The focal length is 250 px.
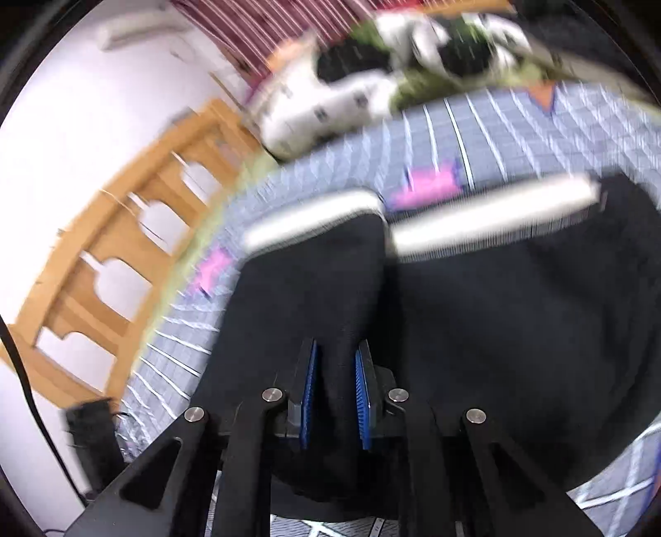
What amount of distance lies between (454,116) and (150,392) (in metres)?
0.735

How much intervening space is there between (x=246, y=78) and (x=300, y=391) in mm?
2713

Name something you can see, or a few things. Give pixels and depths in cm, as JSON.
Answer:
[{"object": "white cuffs", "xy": [491, 218], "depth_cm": 16.4}, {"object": "black pants", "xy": [474, 330], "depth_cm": 13.7}]

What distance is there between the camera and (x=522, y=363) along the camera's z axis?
10.8 centimetres

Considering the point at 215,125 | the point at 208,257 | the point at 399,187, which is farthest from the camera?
the point at 215,125

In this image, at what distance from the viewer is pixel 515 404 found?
0.097m

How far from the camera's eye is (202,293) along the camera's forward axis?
0.473 metres

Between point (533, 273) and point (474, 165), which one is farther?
point (474, 165)

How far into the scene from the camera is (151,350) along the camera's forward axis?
45.7cm

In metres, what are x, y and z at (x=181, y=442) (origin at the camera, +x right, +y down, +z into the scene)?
(-0.045, 0.047, 0.053)

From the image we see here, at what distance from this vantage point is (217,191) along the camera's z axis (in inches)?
34.61

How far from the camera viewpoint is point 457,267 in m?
0.167

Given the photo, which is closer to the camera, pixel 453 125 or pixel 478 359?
pixel 478 359

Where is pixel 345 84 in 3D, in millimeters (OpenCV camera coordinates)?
(21, -414, 418)

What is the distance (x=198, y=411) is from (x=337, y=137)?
2.043 ft

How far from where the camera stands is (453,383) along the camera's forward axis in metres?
0.124

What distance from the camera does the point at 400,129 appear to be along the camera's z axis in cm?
39.4

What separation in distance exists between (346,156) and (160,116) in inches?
59.39
